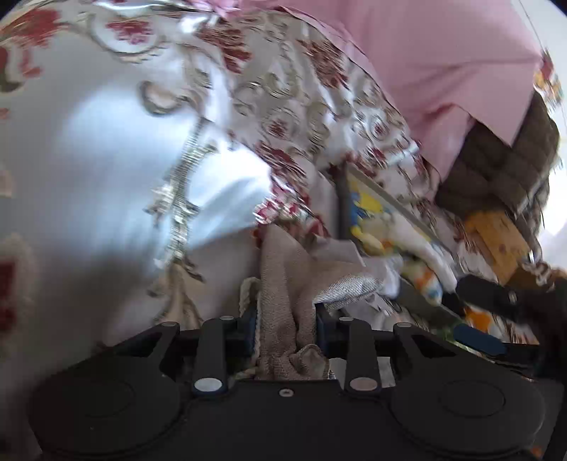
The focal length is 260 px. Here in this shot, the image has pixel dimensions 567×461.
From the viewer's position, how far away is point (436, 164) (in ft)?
2.31

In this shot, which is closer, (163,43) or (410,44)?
(163,43)

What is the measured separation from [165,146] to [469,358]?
0.14 meters

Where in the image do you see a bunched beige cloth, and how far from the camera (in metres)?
(284, 283), 0.141 metres

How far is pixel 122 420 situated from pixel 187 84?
0.20m

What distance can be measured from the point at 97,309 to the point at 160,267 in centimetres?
4.1

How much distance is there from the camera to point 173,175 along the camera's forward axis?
108mm

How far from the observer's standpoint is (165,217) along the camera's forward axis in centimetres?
11.2

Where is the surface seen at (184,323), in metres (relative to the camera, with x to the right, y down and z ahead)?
(-0.051, 0.039, 0.120)

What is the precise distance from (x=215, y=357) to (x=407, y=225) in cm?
30.8

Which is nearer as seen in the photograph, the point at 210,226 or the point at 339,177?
the point at 210,226

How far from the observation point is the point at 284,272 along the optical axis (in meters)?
0.15

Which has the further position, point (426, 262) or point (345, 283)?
point (426, 262)

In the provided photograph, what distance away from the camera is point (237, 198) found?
0.15 m

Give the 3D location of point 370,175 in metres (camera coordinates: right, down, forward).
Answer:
(0.166, -0.140, 0.503)

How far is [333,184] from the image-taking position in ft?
1.36

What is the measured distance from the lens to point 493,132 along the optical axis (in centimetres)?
61.2

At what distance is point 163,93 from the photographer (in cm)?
9.5
